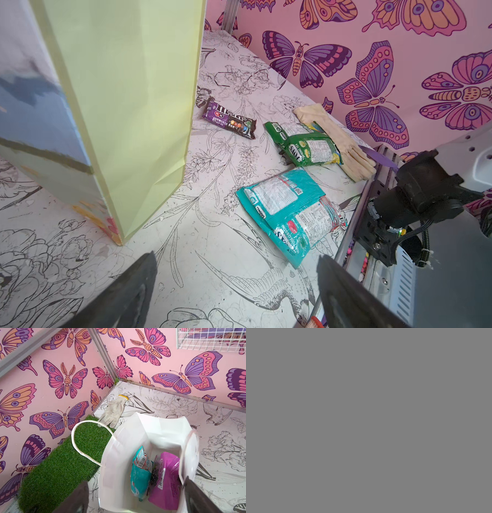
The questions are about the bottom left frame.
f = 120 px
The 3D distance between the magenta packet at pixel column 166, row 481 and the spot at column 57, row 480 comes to 508 mm.
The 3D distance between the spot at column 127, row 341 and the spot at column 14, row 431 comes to 616 mm.
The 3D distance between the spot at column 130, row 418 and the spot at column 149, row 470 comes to 184 mm.
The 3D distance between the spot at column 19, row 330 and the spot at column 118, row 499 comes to 620 mm.
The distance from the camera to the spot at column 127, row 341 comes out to 578 mm.
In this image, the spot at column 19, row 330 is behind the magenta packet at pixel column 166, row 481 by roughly 173 mm.
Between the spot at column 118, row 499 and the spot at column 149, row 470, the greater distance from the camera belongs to the spot at column 149, row 470.
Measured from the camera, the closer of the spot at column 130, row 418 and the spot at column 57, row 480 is the spot at column 130, row 418.
